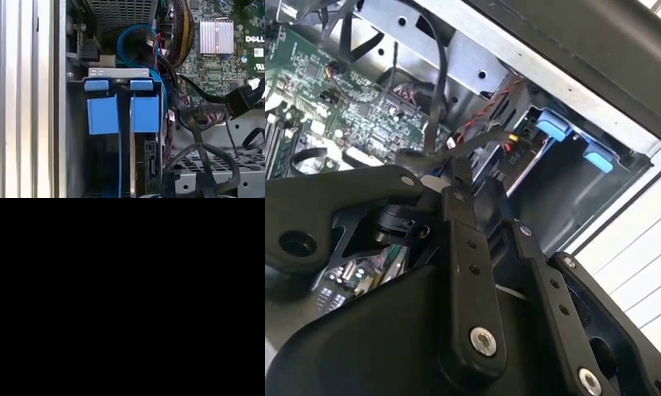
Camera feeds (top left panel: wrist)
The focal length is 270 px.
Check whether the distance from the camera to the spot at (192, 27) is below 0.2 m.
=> No.
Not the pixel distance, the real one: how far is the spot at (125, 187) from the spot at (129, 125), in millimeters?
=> Around 63 mm.
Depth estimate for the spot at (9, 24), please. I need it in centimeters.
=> Around 36.1 cm.
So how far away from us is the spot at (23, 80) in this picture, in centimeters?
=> Around 36.0 cm.
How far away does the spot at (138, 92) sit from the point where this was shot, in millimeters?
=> Around 201 mm.
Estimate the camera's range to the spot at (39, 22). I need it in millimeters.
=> Around 363 mm.
